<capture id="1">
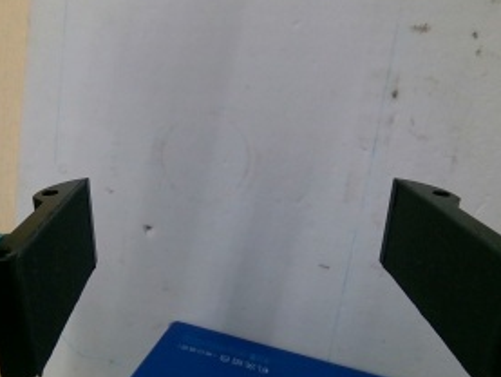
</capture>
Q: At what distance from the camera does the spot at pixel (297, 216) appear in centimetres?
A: In camera coordinates, the spot at pixel (297, 216) has a depth of 21.4 centimeters.
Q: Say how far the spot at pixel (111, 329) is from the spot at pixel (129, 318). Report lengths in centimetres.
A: Straight-line distance, the spot at pixel (111, 329) to the spot at pixel (129, 318): 1.6 centimeters.
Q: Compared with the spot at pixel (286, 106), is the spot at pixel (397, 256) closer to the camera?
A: Yes
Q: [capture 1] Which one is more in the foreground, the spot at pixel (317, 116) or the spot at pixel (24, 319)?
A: Comparing the spot at pixel (317, 116) and the spot at pixel (24, 319), the smaller distance from the camera belongs to the spot at pixel (24, 319).
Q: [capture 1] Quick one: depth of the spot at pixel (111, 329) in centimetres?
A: The camera sees the spot at pixel (111, 329) at a depth of 23.8 centimeters.
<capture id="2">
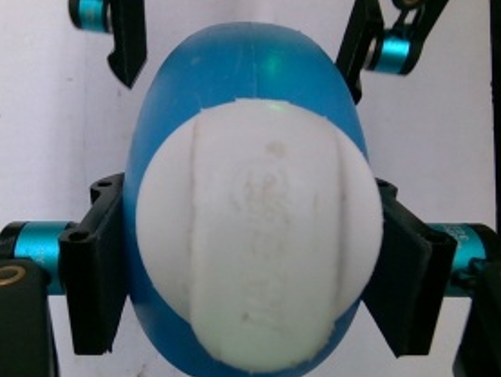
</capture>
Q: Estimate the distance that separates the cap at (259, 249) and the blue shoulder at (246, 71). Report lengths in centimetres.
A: The segment joining the cap at (259, 249) and the blue shoulder at (246, 71) has a length of 3.9 centimeters.
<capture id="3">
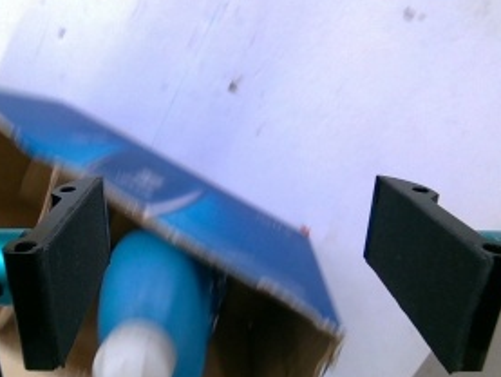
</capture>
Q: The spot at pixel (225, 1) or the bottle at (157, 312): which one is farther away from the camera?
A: From the camera's viewpoint, the farther of the spot at pixel (225, 1) and the bottle at (157, 312) is the spot at pixel (225, 1).
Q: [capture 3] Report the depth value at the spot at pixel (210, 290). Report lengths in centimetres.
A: The spot at pixel (210, 290) has a depth from the camera of 19.5 centimeters.
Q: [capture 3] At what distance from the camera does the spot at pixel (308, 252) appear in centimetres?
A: The distance from the camera to the spot at pixel (308, 252) is 28.6 centimeters.
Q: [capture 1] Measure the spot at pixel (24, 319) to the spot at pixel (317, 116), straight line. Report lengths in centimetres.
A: The estimated distance from the spot at pixel (317, 116) to the spot at pixel (24, 319) is 17.0 centimeters.
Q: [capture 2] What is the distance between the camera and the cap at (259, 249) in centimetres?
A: The estimated depth of the cap at (259, 249) from the camera is 6.0 centimeters.
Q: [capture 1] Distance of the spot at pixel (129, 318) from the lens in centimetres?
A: The spot at pixel (129, 318) has a depth from the camera of 23.5 centimeters.
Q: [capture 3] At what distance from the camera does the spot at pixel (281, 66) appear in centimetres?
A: The depth at the spot at pixel (281, 66) is 32.2 centimeters.
